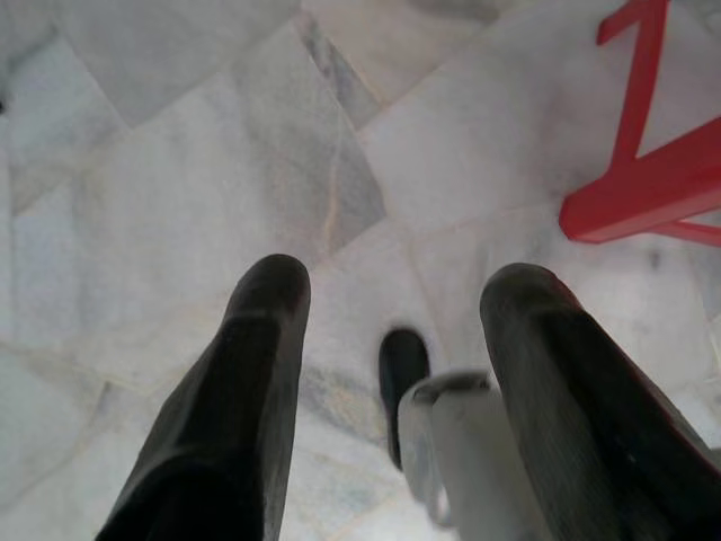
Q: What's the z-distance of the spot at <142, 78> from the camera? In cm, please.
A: About 70.1 centimeters from the camera.
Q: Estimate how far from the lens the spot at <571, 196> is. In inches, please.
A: That's 25.8 inches.
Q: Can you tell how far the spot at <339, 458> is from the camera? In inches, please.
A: I'd estimate 26.2 inches.
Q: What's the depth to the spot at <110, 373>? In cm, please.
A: 68.1 centimeters or so.
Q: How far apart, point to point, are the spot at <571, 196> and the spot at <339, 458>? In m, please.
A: 0.501 meters or so.
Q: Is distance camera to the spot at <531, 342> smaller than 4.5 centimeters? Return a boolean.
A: false
